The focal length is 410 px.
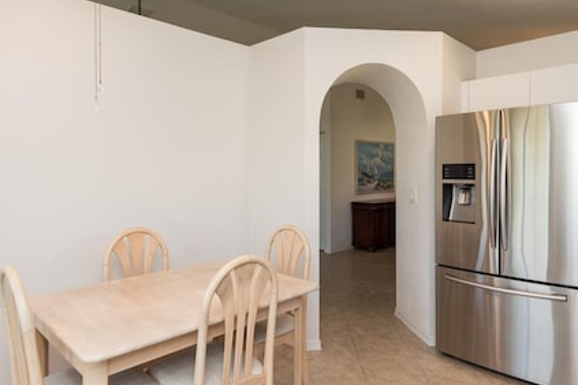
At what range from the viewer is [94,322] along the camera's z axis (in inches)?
66.9

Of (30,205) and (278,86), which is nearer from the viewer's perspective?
(30,205)

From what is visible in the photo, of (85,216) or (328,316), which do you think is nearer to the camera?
(85,216)

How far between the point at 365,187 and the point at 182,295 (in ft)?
18.3

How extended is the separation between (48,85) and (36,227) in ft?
2.83

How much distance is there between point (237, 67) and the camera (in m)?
3.50

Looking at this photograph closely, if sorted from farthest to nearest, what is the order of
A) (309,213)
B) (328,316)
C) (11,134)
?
(328,316), (309,213), (11,134)

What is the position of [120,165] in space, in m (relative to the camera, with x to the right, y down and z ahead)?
(-1.16, -0.19, 2.82)

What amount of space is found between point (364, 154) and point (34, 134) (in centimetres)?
555

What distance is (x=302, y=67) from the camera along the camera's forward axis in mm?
3145

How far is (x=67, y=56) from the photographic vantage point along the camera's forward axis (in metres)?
2.54

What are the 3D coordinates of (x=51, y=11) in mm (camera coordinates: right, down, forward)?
(-1448, -1105, 2456)

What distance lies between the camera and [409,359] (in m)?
3.05

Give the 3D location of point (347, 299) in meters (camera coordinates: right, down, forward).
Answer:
(0.62, 1.14, 4.41)

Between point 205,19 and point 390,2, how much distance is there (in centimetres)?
187

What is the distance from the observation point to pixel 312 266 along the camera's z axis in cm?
318

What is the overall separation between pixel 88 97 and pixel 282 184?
154cm

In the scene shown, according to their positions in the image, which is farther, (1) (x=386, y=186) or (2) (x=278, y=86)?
(1) (x=386, y=186)

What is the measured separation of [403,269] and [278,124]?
1712mm

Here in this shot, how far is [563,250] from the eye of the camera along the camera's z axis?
8.14 ft

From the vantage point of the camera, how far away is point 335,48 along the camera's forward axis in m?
3.15

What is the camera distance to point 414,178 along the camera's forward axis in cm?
345

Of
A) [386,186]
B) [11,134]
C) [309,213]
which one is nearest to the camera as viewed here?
[11,134]
